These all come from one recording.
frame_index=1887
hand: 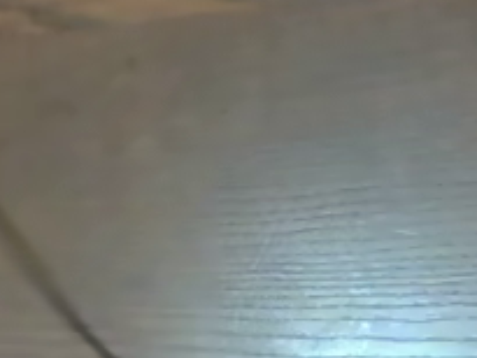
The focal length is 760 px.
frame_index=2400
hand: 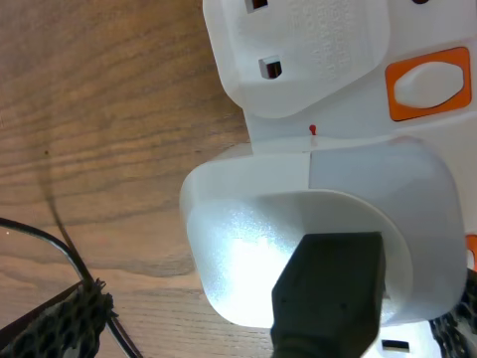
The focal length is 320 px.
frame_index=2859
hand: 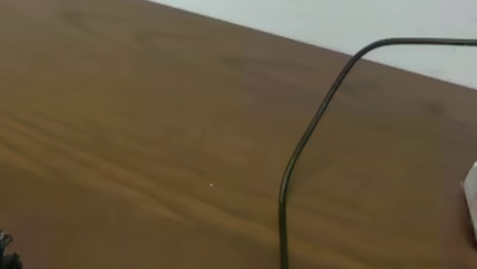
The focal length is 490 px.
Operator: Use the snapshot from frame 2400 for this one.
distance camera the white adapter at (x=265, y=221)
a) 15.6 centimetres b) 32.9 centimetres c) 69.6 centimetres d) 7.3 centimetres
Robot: d
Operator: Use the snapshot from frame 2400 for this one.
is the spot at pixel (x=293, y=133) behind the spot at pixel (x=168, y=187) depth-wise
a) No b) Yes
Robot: a
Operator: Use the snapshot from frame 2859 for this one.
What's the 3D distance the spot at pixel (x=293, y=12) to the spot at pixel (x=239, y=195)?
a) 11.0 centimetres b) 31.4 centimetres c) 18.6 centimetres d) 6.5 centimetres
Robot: b
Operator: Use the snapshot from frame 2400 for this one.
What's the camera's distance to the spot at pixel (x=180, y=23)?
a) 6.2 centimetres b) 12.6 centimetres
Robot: b
